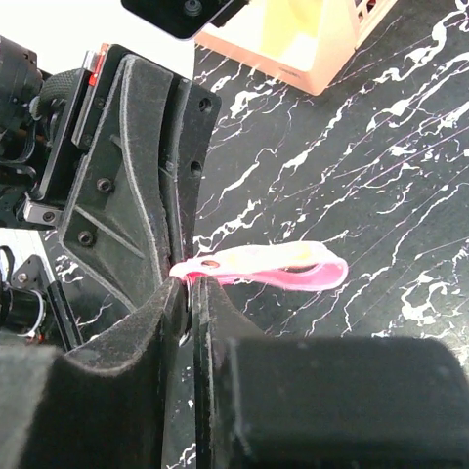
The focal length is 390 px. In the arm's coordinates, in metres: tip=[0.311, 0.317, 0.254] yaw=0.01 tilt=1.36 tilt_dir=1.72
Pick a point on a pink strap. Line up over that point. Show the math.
Pink strap: pixel (263, 264)
Spot straight below the gripper: (190, 282)
Error right in the picture ≈ 0.020 m
Error up in the picture ≈ 0.013 m
Picture right, in the arm's axes = (cos(yaw), sin(yaw)) = (cos(0.01), sin(0.01)) = (1.000, 0.010)
Picture up, in the arm's axes = (-sin(yaw), cos(yaw)) = (-0.010, 1.000)
Move = error right × picture right + error up × picture up = 0.020 × (1.000, 0.010) + 0.013 × (-0.010, 1.000) = (0.020, 0.013) m
New position = tip + move = (0.311, 0.317) + (0.020, 0.013) = (0.331, 0.330) m
Length of the move = √(0.020² + 0.013²) = 0.024 m
Lined up already (within 0.02 m)? 0.024 ≥ 0.02, so no
